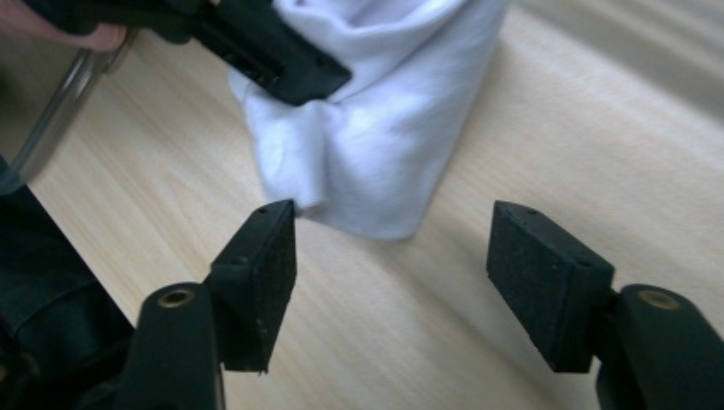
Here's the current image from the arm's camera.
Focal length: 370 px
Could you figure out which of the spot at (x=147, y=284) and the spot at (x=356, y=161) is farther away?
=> spot at (x=147, y=284)
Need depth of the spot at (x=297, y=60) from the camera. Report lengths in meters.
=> 0.109
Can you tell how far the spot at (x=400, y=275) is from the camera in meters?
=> 0.134
